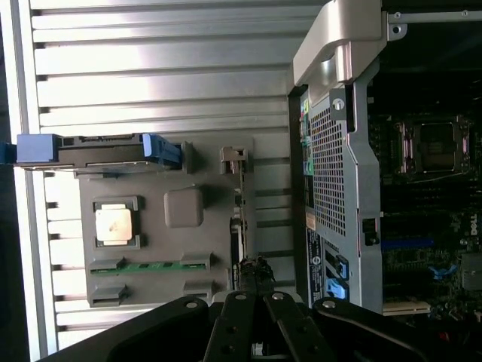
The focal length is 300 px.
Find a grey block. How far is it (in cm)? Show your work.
Pixel: (183, 204)
Edges: (182, 189), (185, 227)
Size in the image = sqrt((185 - 182)^2 + (227 - 189)^2) = 38 px
Real size ≈ 3.0 cm
Distance from the camera = focal length * real size / size in the image = 300 * 3.0 / 38 = 23.7 cm
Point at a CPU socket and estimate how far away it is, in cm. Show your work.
Pixel: (434, 143)
Edges: (401, 146), (469, 145)
Size in the image = sqrt((469 - 401)^2 + (146 - 145)^2) = 68 px
Real size ≈ 8.6 cm
Distance from the camera = focal length * real size / size in the image = 300 * 8.6 / 68 = 37.9 cm
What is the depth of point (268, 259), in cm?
38.4
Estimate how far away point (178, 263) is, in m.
0.363
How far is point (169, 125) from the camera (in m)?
0.374
